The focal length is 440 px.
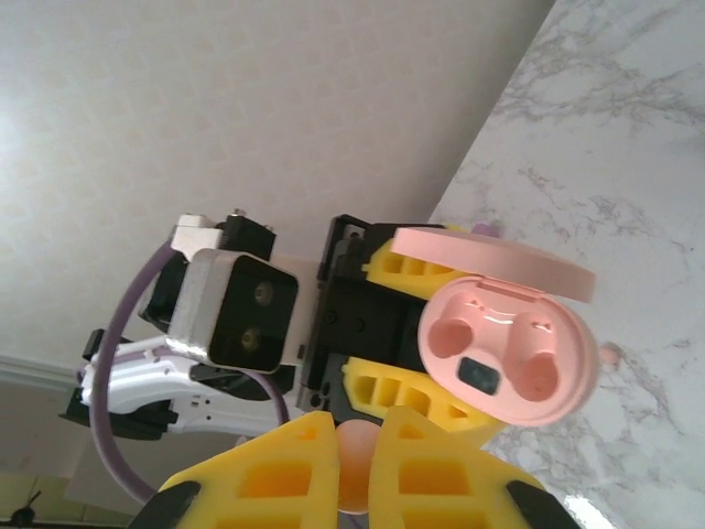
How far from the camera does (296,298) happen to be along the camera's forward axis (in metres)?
0.20

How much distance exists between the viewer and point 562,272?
9.9cm

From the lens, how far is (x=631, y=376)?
418 millimetres

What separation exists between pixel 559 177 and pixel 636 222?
0.13 m

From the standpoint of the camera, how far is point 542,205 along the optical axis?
0.58m

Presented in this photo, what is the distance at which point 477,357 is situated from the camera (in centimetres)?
13.7

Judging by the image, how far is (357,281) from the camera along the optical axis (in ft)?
0.64

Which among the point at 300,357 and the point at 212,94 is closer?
the point at 300,357

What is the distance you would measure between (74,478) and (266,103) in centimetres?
201.0

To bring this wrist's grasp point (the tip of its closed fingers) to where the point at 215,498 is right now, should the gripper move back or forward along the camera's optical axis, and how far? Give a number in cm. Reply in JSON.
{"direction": "back", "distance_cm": 3.4}

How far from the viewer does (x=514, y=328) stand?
132 mm

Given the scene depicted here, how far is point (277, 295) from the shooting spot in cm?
17.3

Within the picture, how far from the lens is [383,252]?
18.0cm

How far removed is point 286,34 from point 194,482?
2.316 ft

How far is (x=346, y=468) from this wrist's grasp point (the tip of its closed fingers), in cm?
1.2

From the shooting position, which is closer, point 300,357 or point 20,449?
point 300,357

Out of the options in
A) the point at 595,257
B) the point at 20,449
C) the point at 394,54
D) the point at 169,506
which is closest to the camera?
the point at 169,506

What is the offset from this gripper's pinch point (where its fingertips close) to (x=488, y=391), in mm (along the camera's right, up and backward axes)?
(41, -2, -39)

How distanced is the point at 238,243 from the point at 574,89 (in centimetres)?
60.9

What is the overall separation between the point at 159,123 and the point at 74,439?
1.98 metres

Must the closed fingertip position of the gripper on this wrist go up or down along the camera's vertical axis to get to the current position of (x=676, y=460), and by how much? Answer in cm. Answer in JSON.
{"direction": "down", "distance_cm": 12.8}

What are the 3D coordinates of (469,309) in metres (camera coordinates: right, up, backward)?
(0.040, -0.014, -0.148)

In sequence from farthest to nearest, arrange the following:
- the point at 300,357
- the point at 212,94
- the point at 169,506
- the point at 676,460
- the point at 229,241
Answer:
the point at 212,94, the point at 676,460, the point at 300,357, the point at 229,241, the point at 169,506

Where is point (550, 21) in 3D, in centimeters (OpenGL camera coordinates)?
(32.0, 39.9, -69.7)

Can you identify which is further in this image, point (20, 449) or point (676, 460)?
point (20, 449)

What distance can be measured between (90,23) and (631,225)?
2.320 ft

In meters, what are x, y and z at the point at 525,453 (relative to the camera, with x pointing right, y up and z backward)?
(0.193, -0.207, -0.482)
